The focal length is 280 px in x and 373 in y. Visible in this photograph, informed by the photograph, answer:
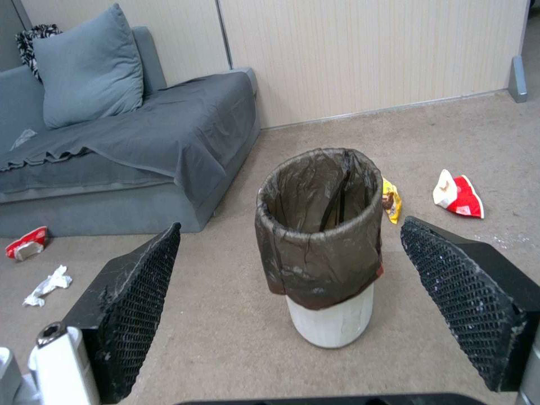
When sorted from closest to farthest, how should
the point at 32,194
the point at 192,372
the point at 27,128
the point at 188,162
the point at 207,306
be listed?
the point at 192,372 < the point at 207,306 < the point at 188,162 < the point at 32,194 < the point at 27,128

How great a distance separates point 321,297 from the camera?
1.612 ft

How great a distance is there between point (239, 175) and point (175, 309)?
24.17 inches

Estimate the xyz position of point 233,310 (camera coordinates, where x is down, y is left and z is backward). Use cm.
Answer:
(21.6, 9.7, -75.1)

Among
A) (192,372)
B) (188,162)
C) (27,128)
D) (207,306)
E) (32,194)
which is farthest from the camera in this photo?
(27,128)

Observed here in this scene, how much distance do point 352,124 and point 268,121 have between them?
0.49m

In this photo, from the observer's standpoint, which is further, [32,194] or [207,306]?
[32,194]

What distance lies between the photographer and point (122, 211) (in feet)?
3.69

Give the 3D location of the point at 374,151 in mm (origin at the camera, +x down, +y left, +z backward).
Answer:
(-170, -442, -1158)

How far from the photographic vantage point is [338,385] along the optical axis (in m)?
0.53

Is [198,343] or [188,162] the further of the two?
[188,162]

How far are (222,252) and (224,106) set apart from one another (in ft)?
1.60

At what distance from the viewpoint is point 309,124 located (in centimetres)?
154.3

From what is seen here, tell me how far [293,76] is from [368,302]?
111.3cm

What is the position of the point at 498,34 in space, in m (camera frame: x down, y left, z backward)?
(-0.548, -0.978, -1.172)

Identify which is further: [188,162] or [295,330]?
[188,162]

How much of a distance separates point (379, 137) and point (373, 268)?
0.85 m

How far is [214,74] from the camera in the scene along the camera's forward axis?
1.47 metres

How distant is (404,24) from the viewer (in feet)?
4.04

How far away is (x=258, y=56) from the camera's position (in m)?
1.46

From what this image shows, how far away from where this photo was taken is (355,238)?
17.76 inches

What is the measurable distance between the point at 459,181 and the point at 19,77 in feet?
7.04

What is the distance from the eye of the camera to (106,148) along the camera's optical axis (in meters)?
0.99
